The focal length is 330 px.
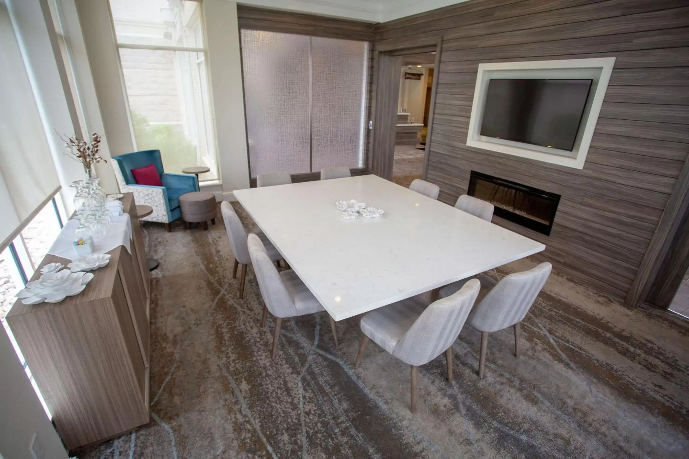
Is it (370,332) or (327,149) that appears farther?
(327,149)

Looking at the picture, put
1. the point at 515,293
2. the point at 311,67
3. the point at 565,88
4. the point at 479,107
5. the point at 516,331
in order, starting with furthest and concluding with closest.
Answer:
the point at 311,67, the point at 479,107, the point at 565,88, the point at 516,331, the point at 515,293

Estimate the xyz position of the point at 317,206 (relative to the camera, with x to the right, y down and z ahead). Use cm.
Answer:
(-23, -19, 279)

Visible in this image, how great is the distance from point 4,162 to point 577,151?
4.34 meters

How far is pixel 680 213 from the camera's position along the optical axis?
2543mm

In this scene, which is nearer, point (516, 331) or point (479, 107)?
point (516, 331)

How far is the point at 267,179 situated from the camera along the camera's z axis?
3.62 meters

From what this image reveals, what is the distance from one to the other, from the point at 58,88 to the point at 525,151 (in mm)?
4255

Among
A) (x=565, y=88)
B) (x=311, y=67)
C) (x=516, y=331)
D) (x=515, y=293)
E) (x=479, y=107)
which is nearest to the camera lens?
(x=515, y=293)

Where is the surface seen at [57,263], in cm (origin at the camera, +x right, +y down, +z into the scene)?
(-144, 17, 166)

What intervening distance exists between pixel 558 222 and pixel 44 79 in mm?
4568

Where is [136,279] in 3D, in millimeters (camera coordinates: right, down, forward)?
(-1363, 329, 2172)

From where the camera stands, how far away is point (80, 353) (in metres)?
1.46

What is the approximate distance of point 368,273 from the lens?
1782mm

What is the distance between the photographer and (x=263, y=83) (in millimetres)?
5102

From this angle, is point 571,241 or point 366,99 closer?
point 571,241

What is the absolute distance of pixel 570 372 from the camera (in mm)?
2172

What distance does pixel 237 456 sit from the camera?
162 cm

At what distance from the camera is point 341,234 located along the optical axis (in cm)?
226

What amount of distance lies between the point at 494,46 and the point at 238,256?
3.58 metres

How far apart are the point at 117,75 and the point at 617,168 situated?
18.4ft

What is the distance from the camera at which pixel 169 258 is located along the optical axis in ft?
11.3

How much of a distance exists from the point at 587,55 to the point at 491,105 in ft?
3.48
